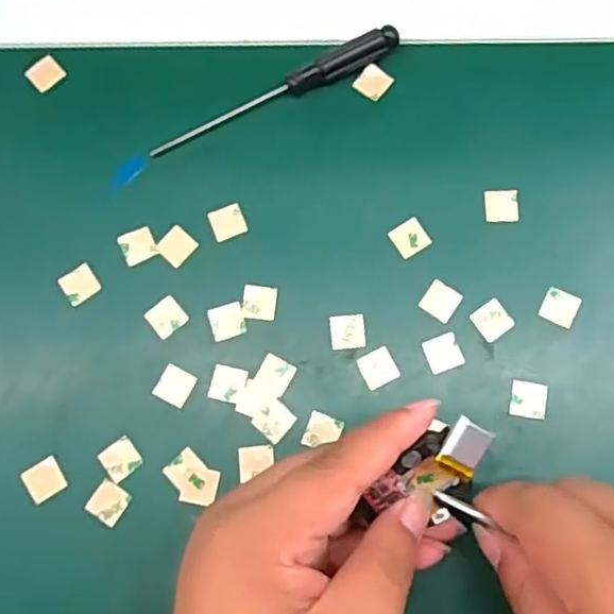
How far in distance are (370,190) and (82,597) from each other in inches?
8.78

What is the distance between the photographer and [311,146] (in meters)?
0.329

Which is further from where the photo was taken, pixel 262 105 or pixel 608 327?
pixel 262 105

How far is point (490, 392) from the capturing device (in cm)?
30.2

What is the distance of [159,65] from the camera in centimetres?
33.9

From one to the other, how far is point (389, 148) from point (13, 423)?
0.715ft

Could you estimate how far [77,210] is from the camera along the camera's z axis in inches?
13.18

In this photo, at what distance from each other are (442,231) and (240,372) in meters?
0.116

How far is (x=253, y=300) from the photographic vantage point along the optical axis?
1.040ft

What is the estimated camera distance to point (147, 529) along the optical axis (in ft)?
1.000

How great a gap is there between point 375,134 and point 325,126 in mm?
25

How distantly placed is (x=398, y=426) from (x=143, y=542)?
0.434ft

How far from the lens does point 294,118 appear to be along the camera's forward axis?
1.085 ft

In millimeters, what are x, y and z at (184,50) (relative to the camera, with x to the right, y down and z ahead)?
(-62, -130, 337)

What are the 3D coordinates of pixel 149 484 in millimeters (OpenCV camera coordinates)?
(-70, 79, 307)

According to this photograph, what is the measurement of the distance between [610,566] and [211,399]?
0.583 ft

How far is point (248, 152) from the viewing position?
33.1cm

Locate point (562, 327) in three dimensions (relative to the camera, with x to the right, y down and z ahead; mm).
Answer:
(119, 10, 303)

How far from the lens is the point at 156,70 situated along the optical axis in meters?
0.340

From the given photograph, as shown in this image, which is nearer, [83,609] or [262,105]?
[83,609]
